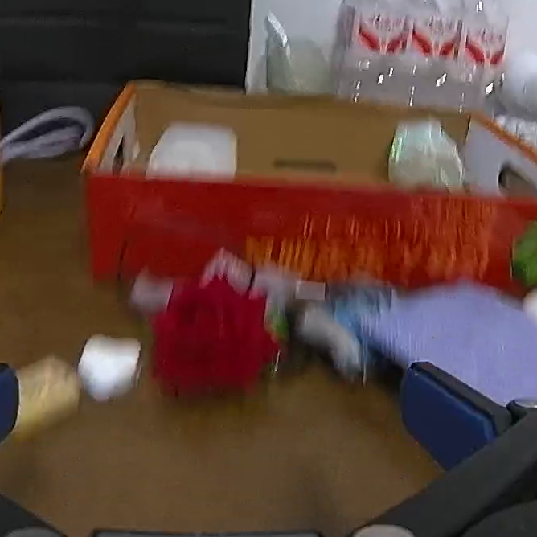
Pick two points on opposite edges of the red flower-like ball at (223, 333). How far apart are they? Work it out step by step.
Actual span ≈ 5.2 cm
Edge pixels: (152, 338), (271, 330)
Apparent span = √((271 - 152)² + (338 - 330)²) = 119 px
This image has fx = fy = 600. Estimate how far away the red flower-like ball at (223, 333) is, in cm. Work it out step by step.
Depth = focal length · actual span / apparent span = 600 · 5.2 / 119 = 26.2 cm
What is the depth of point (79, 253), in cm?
37.6
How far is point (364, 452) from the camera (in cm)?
23.1
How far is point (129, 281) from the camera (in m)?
0.342
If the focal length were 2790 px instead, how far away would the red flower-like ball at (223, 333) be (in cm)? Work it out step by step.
Depth = focal length · actual span / apparent span = 2790 · 5.2 / 119 = 121.9 cm
